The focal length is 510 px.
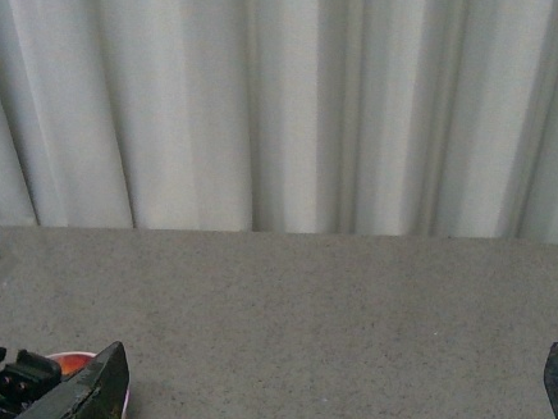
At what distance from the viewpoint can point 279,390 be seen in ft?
1.50

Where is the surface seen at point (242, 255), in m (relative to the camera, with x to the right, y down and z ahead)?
(-0.048, 0.062, 0.677)

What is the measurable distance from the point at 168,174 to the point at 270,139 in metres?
0.15

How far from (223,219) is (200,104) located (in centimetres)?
16.8

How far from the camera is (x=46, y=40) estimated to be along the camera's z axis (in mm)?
597

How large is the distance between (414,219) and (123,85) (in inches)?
17.16

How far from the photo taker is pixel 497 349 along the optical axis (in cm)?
50.8

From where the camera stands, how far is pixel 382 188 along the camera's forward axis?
0.72m

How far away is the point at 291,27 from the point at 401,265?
0.32 m

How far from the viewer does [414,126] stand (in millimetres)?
662

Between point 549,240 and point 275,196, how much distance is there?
40.7 cm

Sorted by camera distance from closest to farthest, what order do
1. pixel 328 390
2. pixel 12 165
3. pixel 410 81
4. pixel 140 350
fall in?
pixel 328 390 < pixel 140 350 < pixel 410 81 < pixel 12 165

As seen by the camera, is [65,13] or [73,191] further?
[73,191]

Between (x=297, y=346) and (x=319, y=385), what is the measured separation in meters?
0.06

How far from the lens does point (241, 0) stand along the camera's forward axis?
60.8 cm

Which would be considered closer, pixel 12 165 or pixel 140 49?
pixel 140 49

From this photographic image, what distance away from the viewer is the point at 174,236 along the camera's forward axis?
2.366 ft

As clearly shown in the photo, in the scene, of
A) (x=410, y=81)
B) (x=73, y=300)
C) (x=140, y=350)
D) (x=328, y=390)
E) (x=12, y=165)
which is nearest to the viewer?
(x=328, y=390)

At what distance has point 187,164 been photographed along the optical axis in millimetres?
687

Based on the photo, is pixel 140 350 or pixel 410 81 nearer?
pixel 140 350

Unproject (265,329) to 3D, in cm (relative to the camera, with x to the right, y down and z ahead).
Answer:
(-1.4, 12.8, 53.6)

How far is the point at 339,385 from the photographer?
0.47 m

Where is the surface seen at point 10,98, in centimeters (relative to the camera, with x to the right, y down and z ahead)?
(-34.6, -14.3, 66.7)
